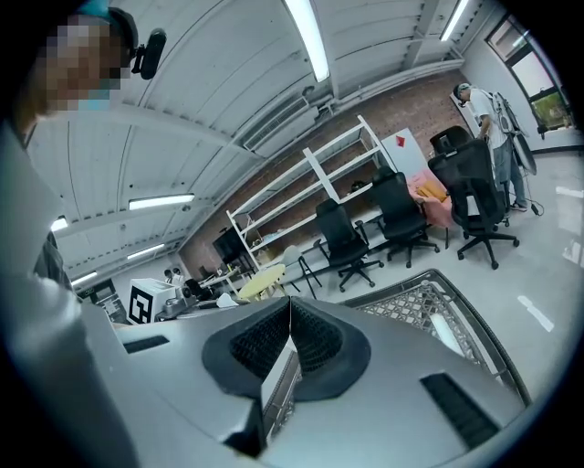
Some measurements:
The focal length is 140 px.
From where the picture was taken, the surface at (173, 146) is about 142.4cm away.
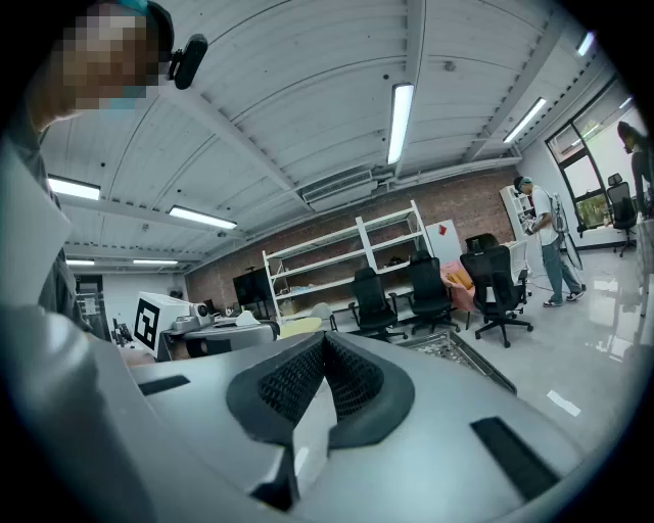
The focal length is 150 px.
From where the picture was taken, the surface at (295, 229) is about 354.8cm away.
